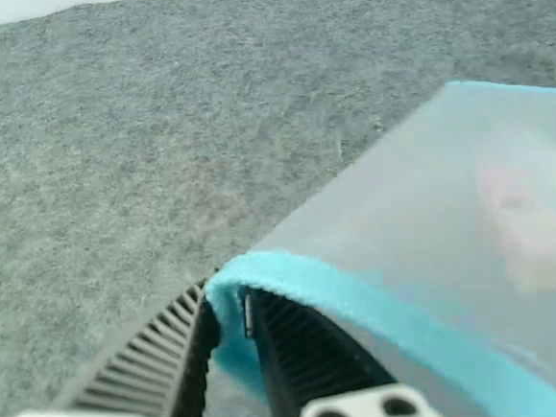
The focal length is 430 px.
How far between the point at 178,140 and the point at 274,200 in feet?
0.236

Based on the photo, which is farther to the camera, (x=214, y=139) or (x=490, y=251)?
(x=214, y=139)

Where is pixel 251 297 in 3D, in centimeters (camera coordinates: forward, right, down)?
(10.9, -0.7, 2.3)

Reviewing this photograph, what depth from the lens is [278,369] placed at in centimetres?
8.8

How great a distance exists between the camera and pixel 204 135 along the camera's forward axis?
0.245m

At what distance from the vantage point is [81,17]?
31.6 cm

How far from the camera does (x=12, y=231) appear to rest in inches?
9.09

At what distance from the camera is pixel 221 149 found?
239 mm

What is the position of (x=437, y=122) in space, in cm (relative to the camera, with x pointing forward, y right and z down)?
(20.9, 7.6, -4.1)

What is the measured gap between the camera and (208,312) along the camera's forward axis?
0.108 m

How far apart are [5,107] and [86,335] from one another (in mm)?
179

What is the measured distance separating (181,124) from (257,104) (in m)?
0.046

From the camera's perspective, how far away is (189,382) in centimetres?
8.8

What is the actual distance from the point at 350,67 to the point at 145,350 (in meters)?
0.211

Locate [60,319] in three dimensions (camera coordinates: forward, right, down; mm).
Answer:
(201, -101, 52)

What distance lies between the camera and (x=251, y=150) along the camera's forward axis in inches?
9.25

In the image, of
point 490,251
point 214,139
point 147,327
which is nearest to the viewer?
point 147,327

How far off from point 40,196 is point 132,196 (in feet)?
0.177

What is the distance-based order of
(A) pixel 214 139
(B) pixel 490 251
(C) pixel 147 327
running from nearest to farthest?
(C) pixel 147 327 < (B) pixel 490 251 < (A) pixel 214 139

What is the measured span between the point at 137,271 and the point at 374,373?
0.500 ft

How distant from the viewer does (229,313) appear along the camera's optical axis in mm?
114

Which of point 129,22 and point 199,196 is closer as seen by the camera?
point 199,196

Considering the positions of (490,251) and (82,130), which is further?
(82,130)
